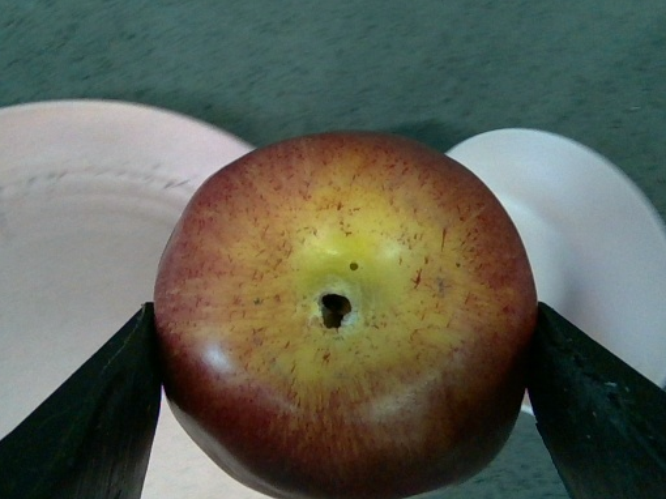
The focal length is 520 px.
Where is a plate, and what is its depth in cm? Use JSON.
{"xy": [606, 261], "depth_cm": 23.2}
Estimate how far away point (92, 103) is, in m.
0.212
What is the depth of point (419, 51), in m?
0.291
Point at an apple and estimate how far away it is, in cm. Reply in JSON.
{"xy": [348, 303], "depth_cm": 8.5}
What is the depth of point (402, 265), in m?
0.086
